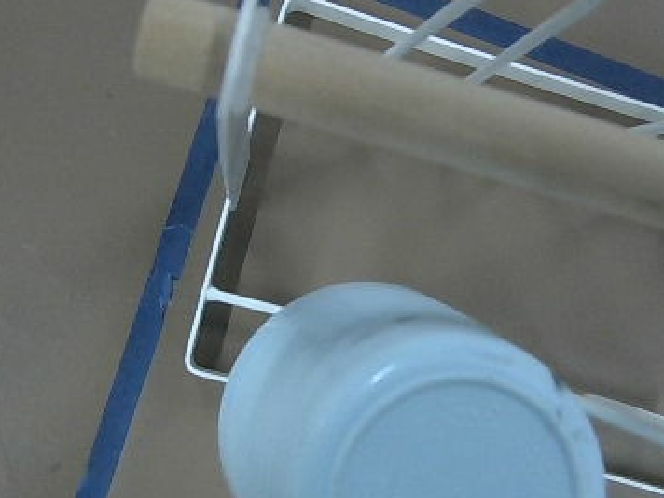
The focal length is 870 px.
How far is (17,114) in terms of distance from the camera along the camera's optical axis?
0.294 metres

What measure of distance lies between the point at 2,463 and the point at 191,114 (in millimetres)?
133

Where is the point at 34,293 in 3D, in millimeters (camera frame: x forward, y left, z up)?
(291, 100, -15)

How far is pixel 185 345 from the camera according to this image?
29.4cm

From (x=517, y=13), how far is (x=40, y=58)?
0.165 meters

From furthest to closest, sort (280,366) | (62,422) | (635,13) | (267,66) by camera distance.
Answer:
(635,13)
(62,422)
(280,366)
(267,66)

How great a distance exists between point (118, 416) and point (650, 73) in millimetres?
222

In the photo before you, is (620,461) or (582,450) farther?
(620,461)

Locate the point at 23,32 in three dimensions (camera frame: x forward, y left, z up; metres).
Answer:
(0.295, 0.103, 0.072)

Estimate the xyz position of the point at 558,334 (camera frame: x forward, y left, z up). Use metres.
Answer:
(0.305, -0.080, -0.030)

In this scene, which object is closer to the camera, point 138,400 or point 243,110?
point 243,110

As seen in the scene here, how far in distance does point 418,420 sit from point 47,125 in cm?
20.0

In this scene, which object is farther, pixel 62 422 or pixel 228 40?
pixel 62 422

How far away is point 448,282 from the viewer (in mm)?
302

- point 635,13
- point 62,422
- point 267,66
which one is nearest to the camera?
point 267,66

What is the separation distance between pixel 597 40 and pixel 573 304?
3.73 inches

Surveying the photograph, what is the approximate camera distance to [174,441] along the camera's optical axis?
29.3cm

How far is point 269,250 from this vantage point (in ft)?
0.977

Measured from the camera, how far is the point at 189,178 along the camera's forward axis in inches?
11.72

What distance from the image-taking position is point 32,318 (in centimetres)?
29.1

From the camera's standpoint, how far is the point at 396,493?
14.1 cm

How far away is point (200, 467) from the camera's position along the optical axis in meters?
0.293
